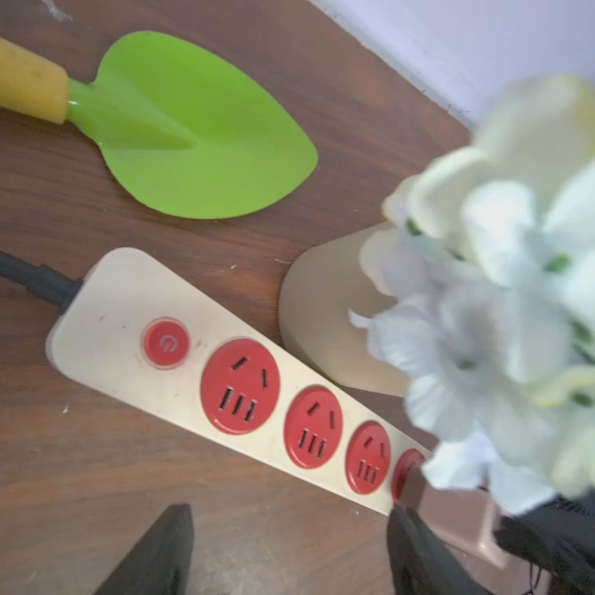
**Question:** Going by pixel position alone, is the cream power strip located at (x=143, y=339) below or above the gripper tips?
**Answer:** above

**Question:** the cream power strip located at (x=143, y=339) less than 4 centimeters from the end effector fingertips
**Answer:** no

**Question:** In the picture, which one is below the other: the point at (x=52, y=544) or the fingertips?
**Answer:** the point at (x=52, y=544)

